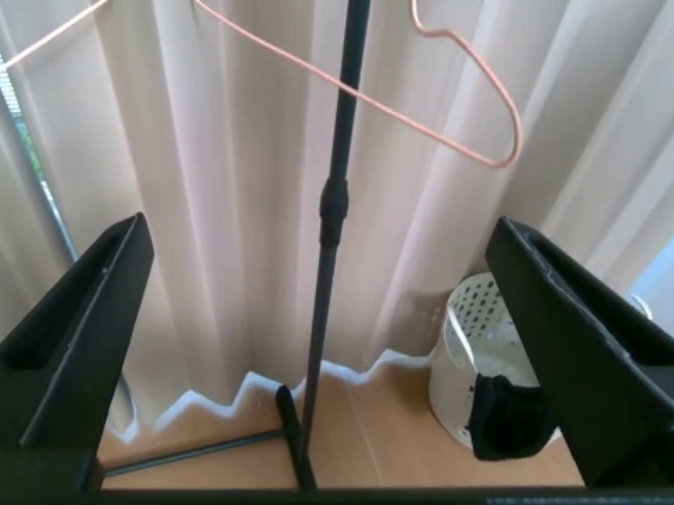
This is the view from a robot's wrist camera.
- I need to know which of the surface at column 122, row 84 and the surface at column 417, row 438 is farther from the camera.
- Ranking the surface at column 122, row 84 and the surface at column 417, row 438 by depth, the farther comes out as the surface at column 417, row 438.
- Tell me if the surface at column 309, row 44 is beyond 100 centimeters from the camera.
- No
- What's the distance to the surface at column 457, row 86 from the camera position?
- The distance from the camera to the surface at column 457, row 86 is 72 centimeters.
